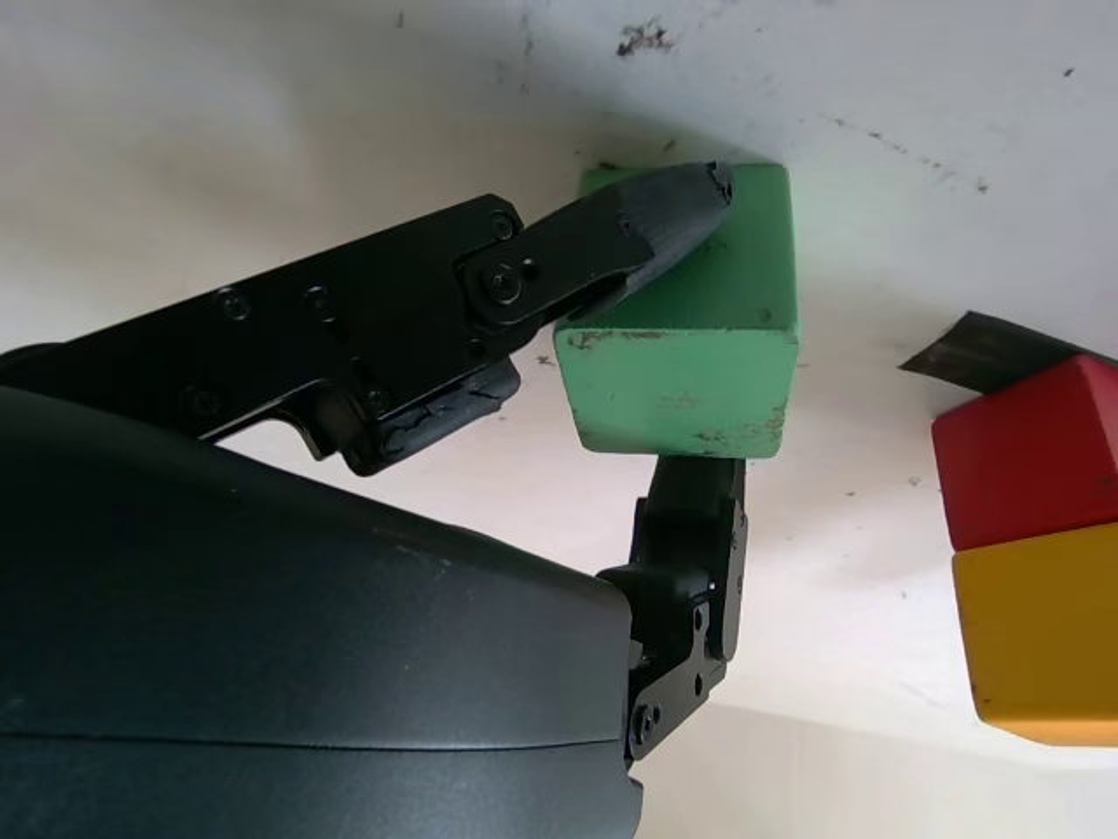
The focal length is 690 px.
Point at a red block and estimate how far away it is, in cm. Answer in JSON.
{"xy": [1026, 455], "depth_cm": 18.9}
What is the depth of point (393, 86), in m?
0.141
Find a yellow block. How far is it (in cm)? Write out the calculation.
Pixel: (1038, 598)
Edges: (1035, 539), (1035, 740)
Span in pixels = 740 - 539 = 201 px
Real span ≈ 5.1 cm
Depth = focal length * real span / span in pixels = 690 * 5.1 / 201 = 17.5 cm
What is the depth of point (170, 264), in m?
0.203
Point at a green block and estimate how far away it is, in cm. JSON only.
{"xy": [682, 371], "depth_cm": 12.5}
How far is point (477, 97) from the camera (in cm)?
14.1
